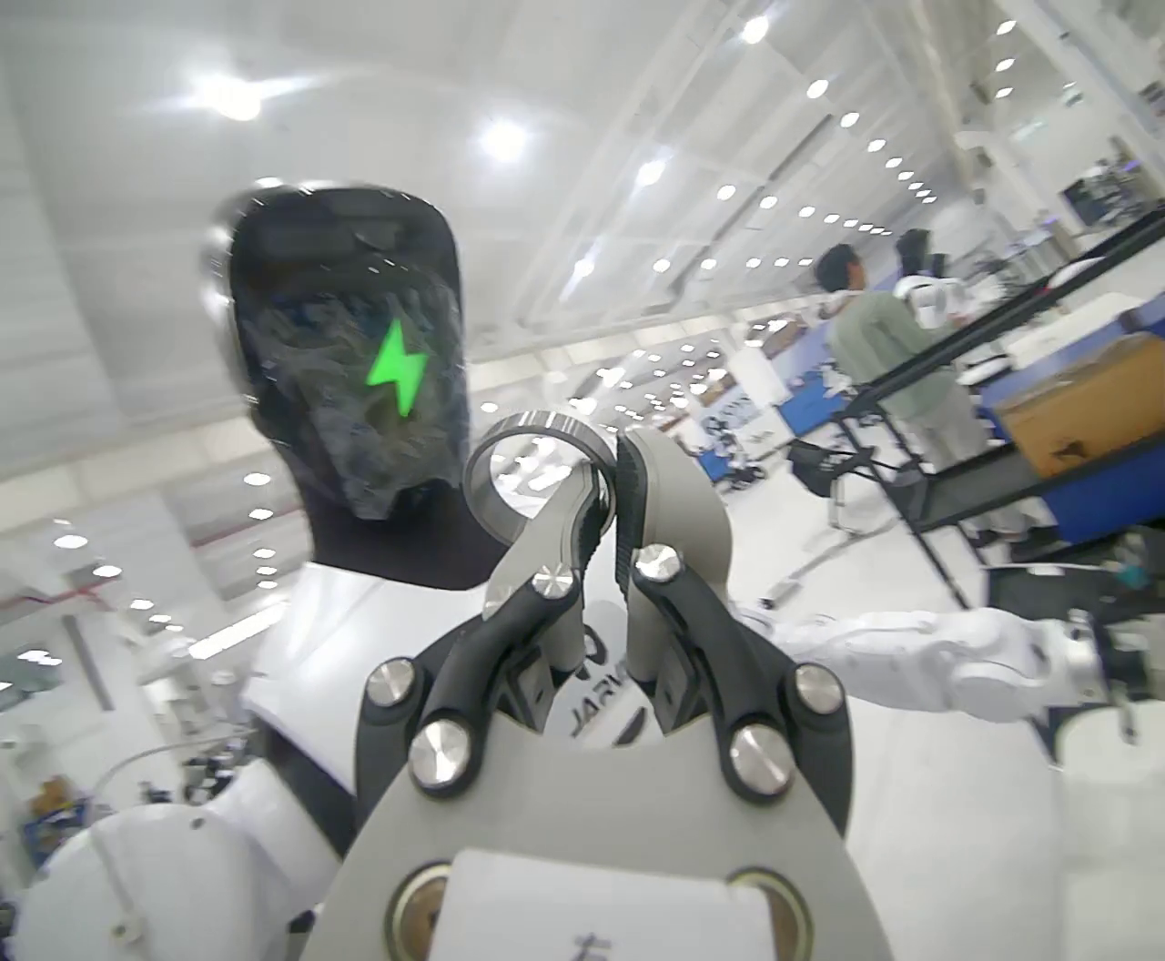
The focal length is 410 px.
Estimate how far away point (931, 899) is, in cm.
89.4
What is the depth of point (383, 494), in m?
0.313
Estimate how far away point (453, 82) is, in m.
2.419
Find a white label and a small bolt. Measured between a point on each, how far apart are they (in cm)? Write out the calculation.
White label: at (515, 909), depth ≈ 4.3 cm
Small bolt: at (390, 682), depth ≈ 6.7 cm
Offset in the image plane ≈ 2.9 cm
Depth offset = 6.7 − 4.3 = 2.4 cm
Straight-line distance = √(offset in the image plane² + depth offset²) = √(2.9² + 2.4²) = 3.8 cm
